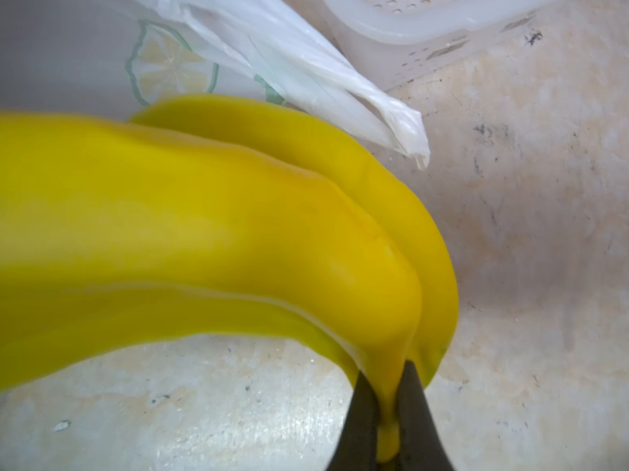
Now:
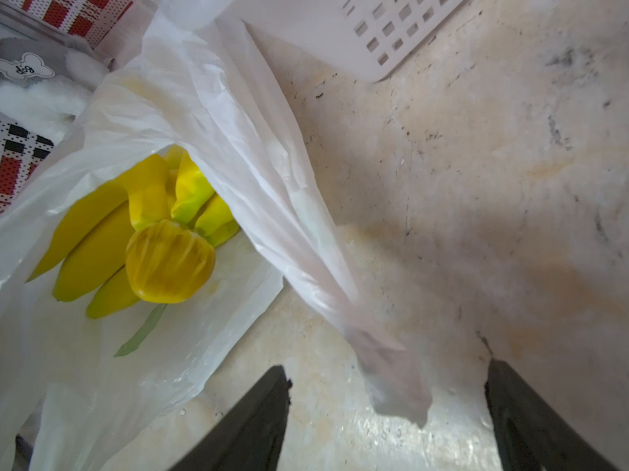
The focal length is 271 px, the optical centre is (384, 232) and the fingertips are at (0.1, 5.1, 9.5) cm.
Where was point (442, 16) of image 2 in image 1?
[425, 72]
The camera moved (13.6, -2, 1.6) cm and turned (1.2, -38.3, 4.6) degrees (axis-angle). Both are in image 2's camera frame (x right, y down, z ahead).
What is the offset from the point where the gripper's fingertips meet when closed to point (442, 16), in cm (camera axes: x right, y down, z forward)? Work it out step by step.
In image 1: (425, 72)
Lens distortion: small
With the camera's turn undone = (425, 72) rotated by (-1.2, 38.3, -4.6) degrees = (648, 3)
Disparity in x = 648 - 442 = 206 px
Pixels from centre = 648 - 384 = 264 px
Depth = (focal length * move right - pixels from centre * move ahead) / disparity = (271 * 13.6 - 264 * 1.6) / 206 = (3685.6 - 422.4) / 206 = 3263.2 / 206 = 15.8 cm
Right of the camera: about 3.4 cm
Down from the camera: about -11.8 cm
From the fingertips = (right, down, depth) - fingertips = (3.4, -11.8, 15.8) - (0.1, 5.1, 9.5) = (3.3, -16.9, 6.3) cm
Would the fingertips close on that exact spot? no
